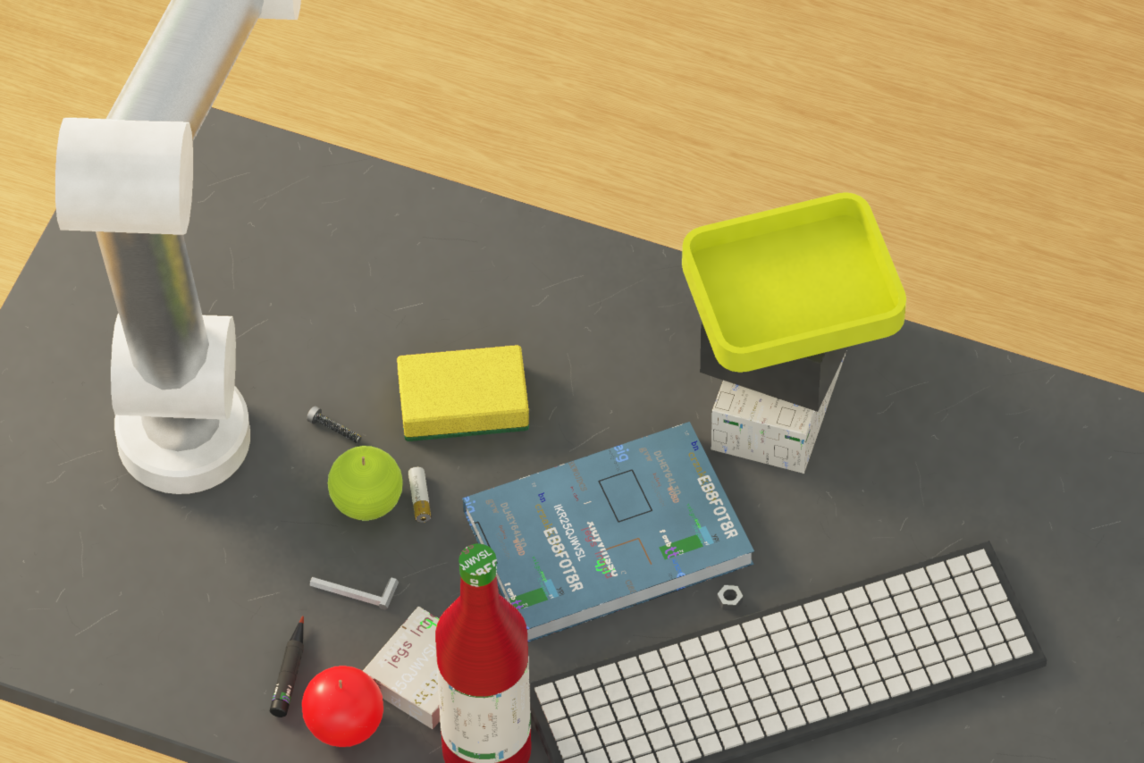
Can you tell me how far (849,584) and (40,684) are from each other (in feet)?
2.313

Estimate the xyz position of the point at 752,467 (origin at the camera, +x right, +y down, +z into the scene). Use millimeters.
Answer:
(160, 76, 4244)

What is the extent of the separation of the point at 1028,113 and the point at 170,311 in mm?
1684

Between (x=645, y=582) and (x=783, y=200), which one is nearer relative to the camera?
(x=645, y=582)

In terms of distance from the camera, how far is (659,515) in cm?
419.0

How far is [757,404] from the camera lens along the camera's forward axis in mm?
4207

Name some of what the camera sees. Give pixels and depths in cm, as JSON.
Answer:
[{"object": "marker", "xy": [288, 673], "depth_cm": 411.1}, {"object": "sponge", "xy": [463, 393], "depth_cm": 425.2}]

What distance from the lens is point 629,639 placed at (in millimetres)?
4144

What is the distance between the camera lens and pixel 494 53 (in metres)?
5.470

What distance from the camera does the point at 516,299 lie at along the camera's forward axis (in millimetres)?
4350

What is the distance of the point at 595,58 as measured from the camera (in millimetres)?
5465

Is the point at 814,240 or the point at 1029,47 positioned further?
the point at 1029,47

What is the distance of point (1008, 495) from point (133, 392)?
30.51 inches

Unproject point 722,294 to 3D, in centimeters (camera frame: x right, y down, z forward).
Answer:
(13.1, -7.6, 417.8)

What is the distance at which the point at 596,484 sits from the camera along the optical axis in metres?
4.209

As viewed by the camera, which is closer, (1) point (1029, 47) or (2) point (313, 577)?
(2) point (313, 577)

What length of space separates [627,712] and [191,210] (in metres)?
0.678

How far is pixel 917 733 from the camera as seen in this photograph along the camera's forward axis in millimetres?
4088
